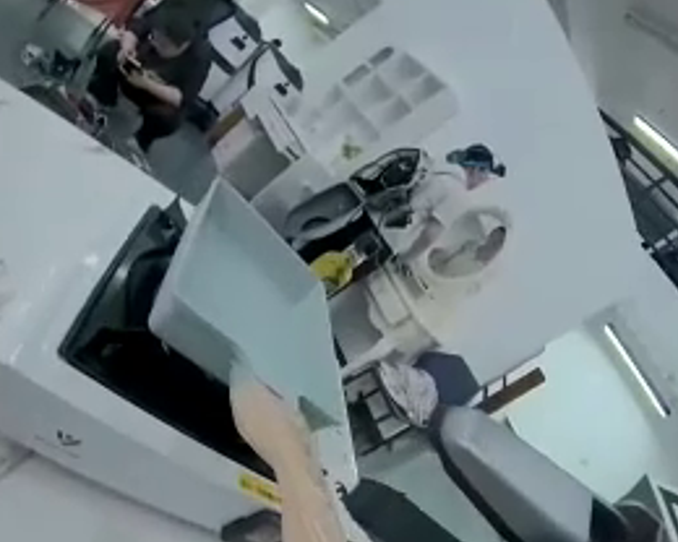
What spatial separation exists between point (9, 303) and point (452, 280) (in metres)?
2.581

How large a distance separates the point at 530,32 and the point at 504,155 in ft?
3.989

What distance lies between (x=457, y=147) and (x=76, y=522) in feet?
10.029

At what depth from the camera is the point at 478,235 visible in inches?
102.00

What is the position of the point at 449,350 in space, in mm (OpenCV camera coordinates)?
(744, 515, 2531)

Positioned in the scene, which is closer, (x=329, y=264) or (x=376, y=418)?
(x=329, y=264)

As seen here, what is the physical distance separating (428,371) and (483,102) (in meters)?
2.041

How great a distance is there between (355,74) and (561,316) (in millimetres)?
2641

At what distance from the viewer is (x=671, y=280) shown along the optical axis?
333.5 centimetres

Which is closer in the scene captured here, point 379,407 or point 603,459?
point 379,407

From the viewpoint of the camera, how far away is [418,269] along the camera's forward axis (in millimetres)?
2615

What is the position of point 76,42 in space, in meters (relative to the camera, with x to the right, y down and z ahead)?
(-1.946, -1.837, 2.594)

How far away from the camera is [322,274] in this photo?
1.950 ft

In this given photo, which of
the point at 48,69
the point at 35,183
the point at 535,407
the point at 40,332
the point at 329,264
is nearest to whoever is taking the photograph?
the point at 40,332

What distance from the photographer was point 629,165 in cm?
386.0

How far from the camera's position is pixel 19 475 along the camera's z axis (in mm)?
176

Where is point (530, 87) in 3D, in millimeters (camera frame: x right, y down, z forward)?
(1405, -1422, 2768)

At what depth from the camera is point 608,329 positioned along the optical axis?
3853 millimetres

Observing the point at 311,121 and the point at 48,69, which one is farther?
the point at 311,121

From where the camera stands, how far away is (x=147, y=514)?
0.752 feet

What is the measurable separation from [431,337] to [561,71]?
89.31 inches

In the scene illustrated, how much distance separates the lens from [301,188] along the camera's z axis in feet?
9.950

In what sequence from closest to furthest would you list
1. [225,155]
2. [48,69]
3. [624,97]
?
[48,69], [225,155], [624,97]
